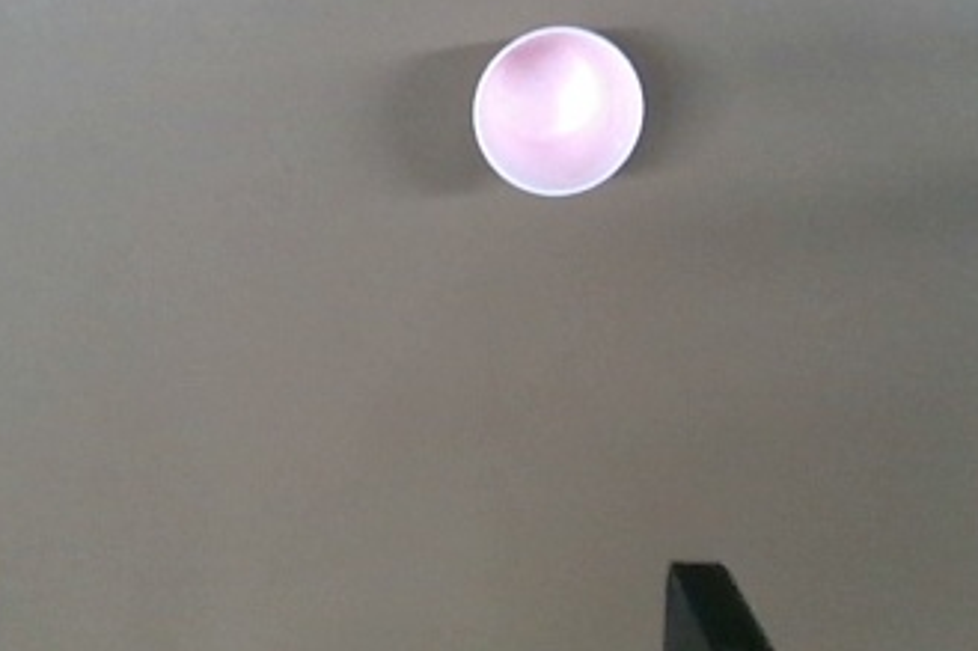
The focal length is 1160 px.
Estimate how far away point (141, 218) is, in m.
0.62
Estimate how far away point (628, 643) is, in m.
0.67
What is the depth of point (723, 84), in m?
0.60
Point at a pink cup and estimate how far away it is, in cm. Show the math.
Location: (560, 96)
Endpoints: (474, 111), (643, 111)
Apparent size = 643 − 474 = 169 px
Physical size ≈ 8.3 cm
Depth = focal length × physical size / apparent size = 1160 × 8.3 / 169 = 57.0 cm
